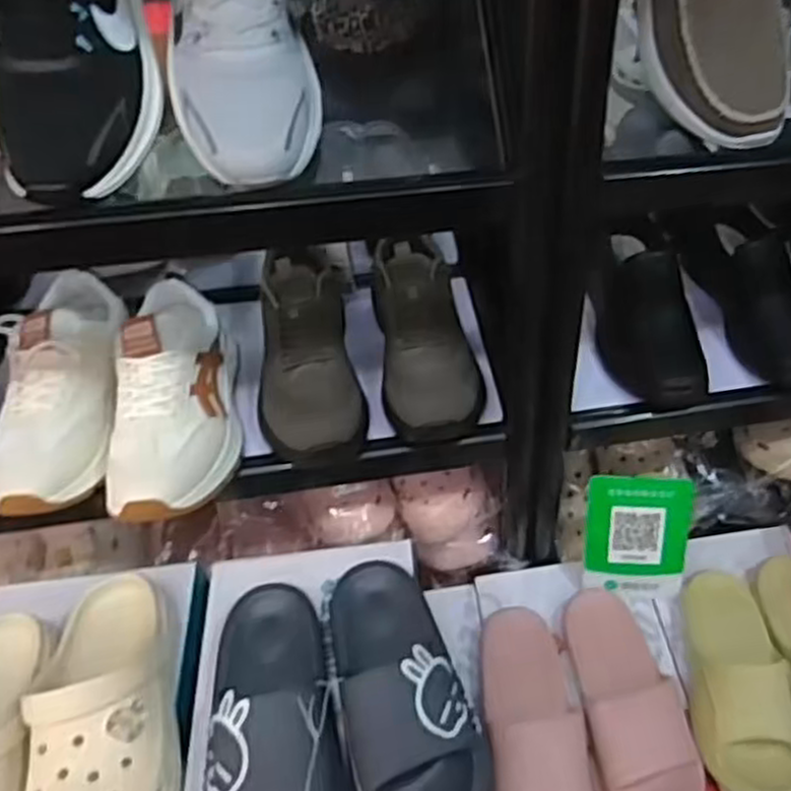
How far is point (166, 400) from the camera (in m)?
0.670
